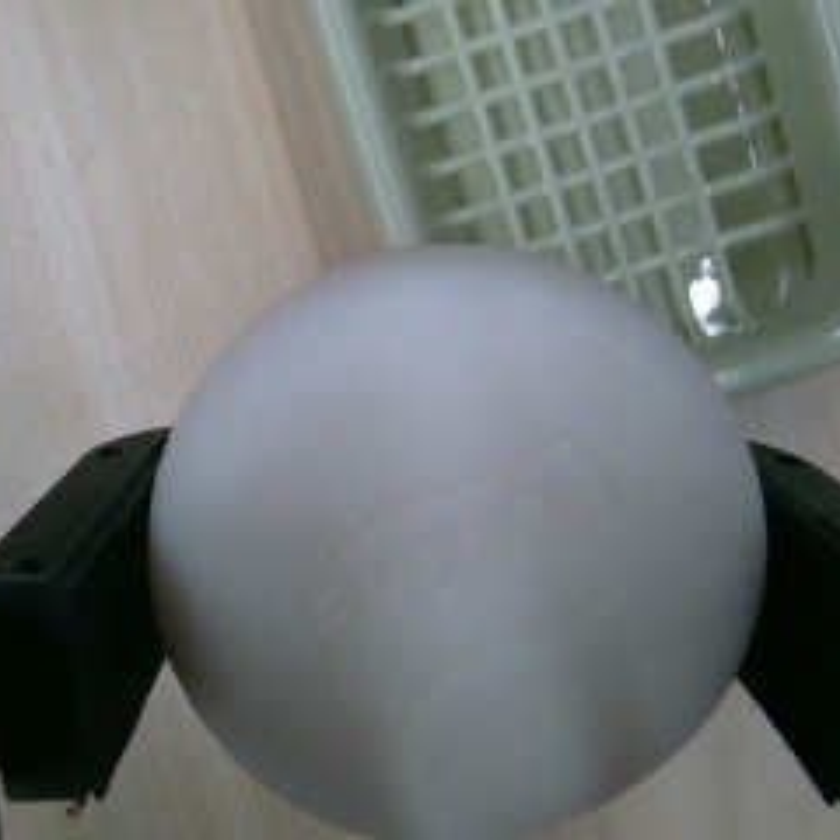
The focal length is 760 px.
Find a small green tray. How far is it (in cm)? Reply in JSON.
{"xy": [642, 138], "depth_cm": 14.5}
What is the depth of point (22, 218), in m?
0.164
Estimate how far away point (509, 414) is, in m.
0.066
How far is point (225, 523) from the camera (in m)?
0.070
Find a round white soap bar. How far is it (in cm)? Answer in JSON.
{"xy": [456, 537], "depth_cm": 6.6}
